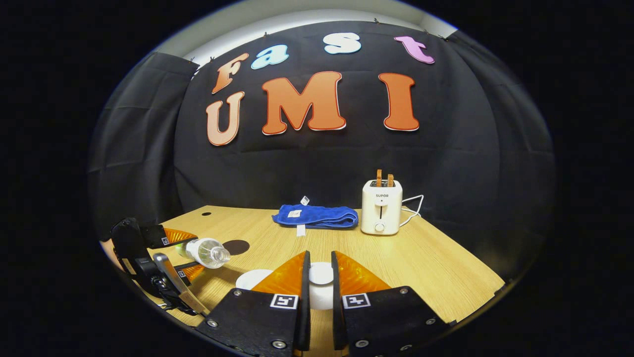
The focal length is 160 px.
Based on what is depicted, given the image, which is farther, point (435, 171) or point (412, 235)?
point (435, 171)

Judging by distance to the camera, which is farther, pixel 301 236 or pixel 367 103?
pixel 367 103

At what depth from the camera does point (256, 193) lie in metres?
0.713

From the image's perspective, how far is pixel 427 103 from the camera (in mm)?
435

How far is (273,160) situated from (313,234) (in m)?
0.392

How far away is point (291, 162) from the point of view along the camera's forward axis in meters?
0.641

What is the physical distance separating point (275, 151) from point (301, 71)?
43.7cm

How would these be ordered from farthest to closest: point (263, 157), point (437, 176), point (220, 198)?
1. point (220, 198)
2. point (263, 157)
3. point (437, 176)

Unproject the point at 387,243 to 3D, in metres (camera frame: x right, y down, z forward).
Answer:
(0.185, 0.185, 0.365)

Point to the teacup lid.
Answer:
(321, 279)

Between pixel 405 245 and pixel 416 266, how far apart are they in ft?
0.323

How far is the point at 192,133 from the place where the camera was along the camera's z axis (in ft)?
2.334

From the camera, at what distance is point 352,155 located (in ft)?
1.906

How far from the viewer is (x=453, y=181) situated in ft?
1.561

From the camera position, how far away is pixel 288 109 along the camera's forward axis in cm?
58.4

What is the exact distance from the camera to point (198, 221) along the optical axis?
1.822 feet

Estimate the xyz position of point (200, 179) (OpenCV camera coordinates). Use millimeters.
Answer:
(-723, -25, 764)

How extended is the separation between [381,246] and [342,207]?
26.8 centimetres

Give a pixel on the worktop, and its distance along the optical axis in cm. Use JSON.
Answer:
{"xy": [436, 263], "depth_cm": 22.8}
